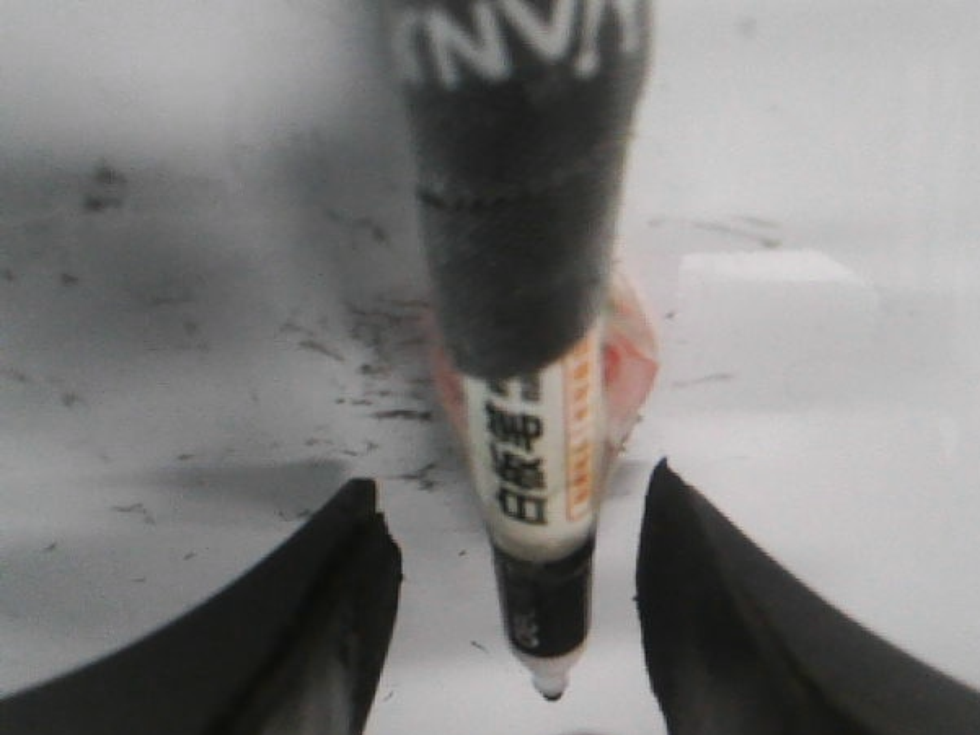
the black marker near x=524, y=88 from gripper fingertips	79 mm
